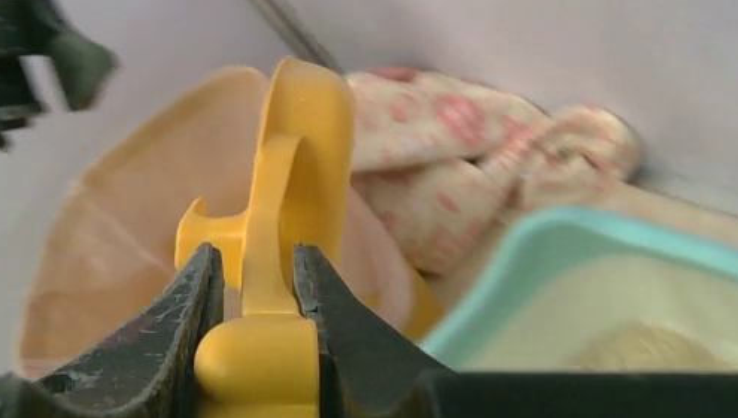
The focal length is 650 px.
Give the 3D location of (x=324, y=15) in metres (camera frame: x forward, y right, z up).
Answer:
(0.869, -0.063, 0.265)

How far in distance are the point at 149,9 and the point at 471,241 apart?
0.520m

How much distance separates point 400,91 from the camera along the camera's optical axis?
654 millimetres

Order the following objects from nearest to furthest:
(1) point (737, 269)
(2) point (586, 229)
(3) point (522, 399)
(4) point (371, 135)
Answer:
(3) point (522, 399) < (1) point (737, 269) < (2) point (586, 229) < (4) point (371, 135)

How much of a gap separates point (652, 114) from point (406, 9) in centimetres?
27.6

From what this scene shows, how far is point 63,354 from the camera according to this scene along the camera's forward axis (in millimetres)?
462

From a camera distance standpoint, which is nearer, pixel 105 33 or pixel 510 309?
pixel 510 309

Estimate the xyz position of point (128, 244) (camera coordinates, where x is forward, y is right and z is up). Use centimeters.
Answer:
(55.3, -21.4, -3.1)

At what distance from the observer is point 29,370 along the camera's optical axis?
1.385 ft

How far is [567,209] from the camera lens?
0.416 meters

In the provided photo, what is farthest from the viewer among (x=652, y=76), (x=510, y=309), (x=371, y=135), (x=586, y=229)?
(x=371, y=135)

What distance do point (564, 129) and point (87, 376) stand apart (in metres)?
0.612

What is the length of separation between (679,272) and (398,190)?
269mm

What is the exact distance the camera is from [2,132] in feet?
1.389

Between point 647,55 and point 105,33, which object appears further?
point 105,33

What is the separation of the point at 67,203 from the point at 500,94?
1.492ft

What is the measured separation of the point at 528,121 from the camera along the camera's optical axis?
680mm

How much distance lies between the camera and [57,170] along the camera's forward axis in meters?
0.820

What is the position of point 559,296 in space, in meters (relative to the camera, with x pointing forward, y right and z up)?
(0.506, 0.139, -0.064)

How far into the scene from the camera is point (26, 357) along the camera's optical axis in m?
0.437

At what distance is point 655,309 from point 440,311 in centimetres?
18.2

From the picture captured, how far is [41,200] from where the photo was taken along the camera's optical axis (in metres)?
0.821

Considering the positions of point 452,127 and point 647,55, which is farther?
point 452,127
